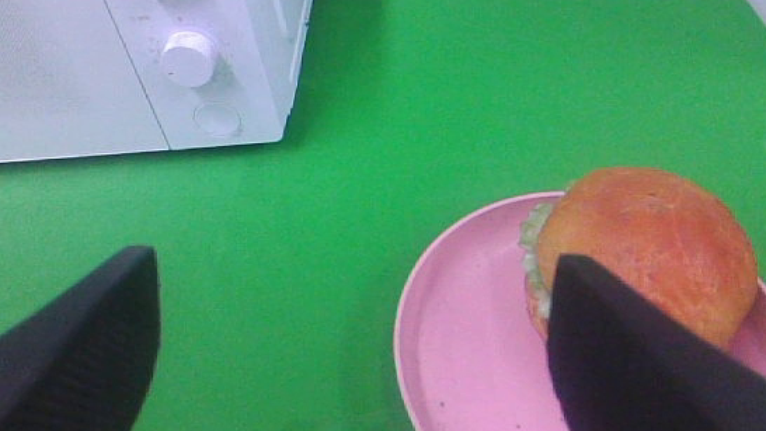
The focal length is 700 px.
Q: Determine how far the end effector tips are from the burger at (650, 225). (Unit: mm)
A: Approximately 251mm.
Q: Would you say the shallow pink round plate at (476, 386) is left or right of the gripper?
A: For the shallow pink round plate at (476, 386), it's right.
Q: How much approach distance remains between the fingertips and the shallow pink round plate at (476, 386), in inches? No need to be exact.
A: Around 8in to go.
